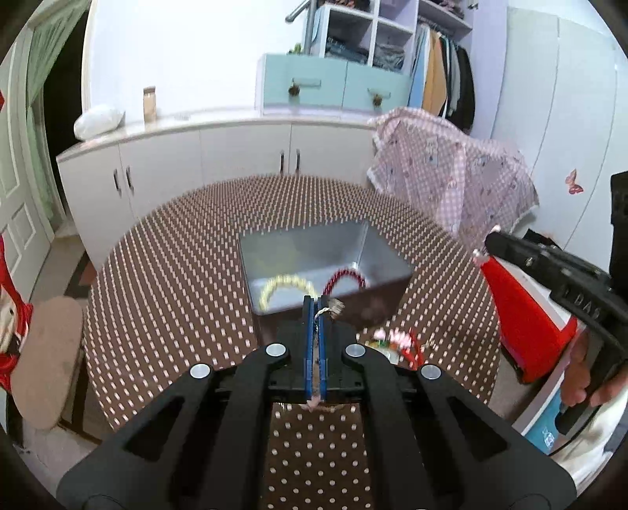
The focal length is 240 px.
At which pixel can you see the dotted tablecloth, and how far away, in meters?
(165, 298), 0.227 meters

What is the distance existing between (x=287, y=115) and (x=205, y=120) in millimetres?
356

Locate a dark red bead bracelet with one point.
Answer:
[345,276]

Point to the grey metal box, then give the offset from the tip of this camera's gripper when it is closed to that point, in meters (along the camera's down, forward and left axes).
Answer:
(387, 255), offset (-0.022, 0.108, -0.073)

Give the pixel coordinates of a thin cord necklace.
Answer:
[328,310]

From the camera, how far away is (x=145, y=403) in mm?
130

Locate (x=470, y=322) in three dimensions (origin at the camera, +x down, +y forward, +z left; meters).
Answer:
(0.097, 0.239, -0.188)

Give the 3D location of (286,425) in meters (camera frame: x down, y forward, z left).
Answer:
(0.139, 0.145, 0.022)

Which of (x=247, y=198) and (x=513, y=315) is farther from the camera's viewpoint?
(x=513, y=315)

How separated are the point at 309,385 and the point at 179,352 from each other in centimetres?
17.6

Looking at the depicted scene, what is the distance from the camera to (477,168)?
0.737 meters

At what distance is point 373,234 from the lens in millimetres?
258

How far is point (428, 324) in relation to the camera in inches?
9.44

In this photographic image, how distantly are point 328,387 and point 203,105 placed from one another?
4.771 ft

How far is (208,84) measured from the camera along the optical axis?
1.026 metres

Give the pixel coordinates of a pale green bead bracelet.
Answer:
(285, 284)

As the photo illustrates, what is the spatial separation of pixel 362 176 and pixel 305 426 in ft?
3.715

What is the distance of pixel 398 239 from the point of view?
1.197ft

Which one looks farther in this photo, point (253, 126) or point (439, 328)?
point (253, 126)

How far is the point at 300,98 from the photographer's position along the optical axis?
935 mm

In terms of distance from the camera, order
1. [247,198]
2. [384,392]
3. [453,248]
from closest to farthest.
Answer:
[384,392]
[453,248]
[247,198]

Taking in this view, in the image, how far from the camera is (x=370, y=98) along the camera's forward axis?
101.0 centimetres
